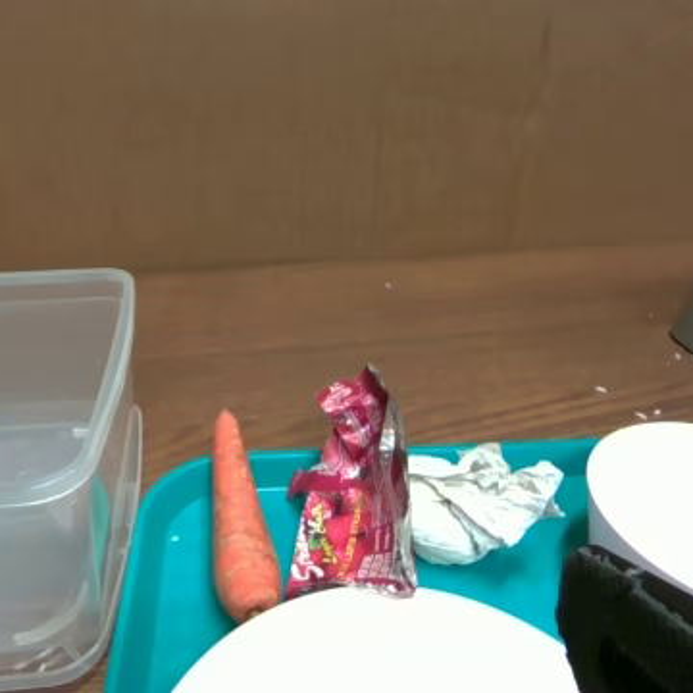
Along the gripper's pointing direction, how far is the fingertip plane from the teal plastic tray at x=174, y=622? Give it in millimetres.
Answer:
123 millimeters.
gripper has to go right for the teal plastic tray at x=174, y=622?
Answer:
No.
How far to the side of the end effector does the red snack wrapper at x=353, y=536 lie? Give it in millimetres.
Answer:
Right 43 millimeters.
